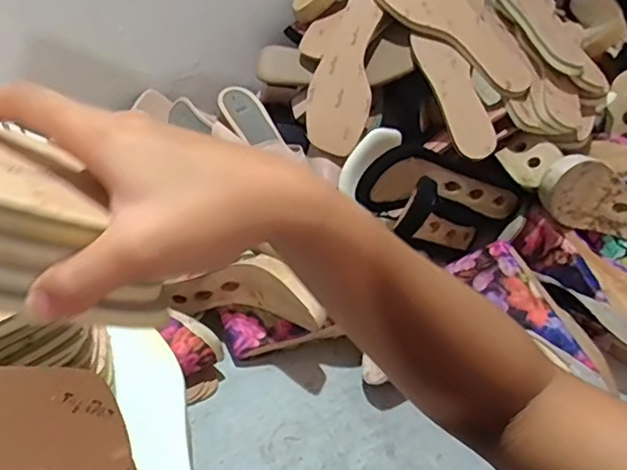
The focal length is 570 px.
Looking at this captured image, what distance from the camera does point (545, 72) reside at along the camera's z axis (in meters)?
0.746

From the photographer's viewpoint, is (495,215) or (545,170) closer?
(545,170)

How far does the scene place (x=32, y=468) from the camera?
0.241m

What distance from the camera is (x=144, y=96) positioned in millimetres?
831

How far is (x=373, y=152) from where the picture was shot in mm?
701

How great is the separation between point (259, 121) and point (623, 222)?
0.481 metres

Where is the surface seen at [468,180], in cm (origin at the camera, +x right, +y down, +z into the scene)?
(19.4, -6.8, 73.0)

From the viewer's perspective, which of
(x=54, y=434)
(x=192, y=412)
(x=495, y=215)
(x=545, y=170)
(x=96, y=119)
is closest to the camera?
(x=96, y=119)

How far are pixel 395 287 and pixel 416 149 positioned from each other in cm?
47.8

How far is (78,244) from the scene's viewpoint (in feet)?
0.687

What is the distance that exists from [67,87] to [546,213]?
64.1 centimetres

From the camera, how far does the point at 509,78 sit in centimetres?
74.1

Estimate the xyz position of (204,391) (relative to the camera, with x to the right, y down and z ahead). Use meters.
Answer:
(-0.125, 0.179, 0.642)

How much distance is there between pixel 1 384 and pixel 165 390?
0.199 m

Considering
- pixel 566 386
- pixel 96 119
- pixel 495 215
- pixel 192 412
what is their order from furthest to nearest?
pixel 495 215, pixel 192 412, pixel 566 386, pixel 96 119

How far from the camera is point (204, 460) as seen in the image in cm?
57.8

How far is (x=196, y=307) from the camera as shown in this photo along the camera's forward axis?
2.271 ft

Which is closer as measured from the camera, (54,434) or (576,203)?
(54,434)

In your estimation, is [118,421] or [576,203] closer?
[118,421]

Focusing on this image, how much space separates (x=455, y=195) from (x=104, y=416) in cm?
56.7

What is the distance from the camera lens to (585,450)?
0.895 ft

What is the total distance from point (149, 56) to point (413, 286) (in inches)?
26.40

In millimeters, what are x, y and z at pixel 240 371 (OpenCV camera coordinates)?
(-87, 163, 670)
